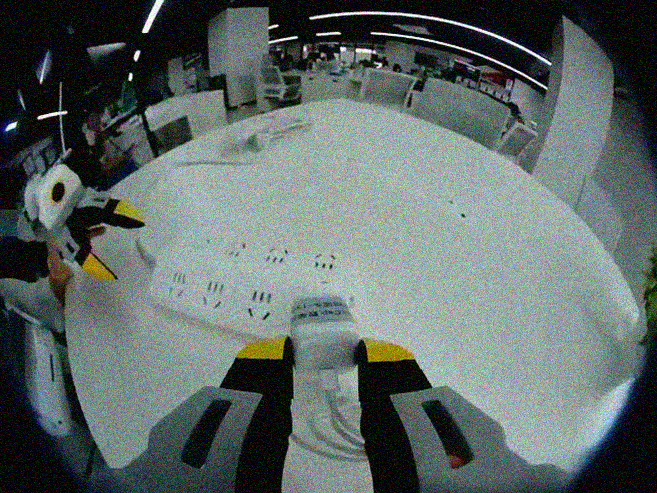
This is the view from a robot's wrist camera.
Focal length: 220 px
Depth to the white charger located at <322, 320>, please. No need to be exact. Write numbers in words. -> Eleven centimetres.
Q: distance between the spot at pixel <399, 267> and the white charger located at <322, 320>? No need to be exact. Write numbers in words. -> Fourteen centimetres.
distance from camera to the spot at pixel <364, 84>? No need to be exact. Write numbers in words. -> One hundred twenty-eight centimetres.
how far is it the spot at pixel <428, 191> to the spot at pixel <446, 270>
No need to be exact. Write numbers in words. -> Sixteen centimetres.
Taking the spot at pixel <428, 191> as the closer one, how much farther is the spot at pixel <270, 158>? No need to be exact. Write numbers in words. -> Six centimetres.
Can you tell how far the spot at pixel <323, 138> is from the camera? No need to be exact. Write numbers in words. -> Forty-six centimetres.
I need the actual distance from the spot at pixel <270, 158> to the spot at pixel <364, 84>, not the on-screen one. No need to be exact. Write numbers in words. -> One hundred forty-three centimetres.
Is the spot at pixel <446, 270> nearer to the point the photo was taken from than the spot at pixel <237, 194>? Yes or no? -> Yes.
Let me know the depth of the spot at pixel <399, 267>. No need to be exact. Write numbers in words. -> Twenty-two centimetres.
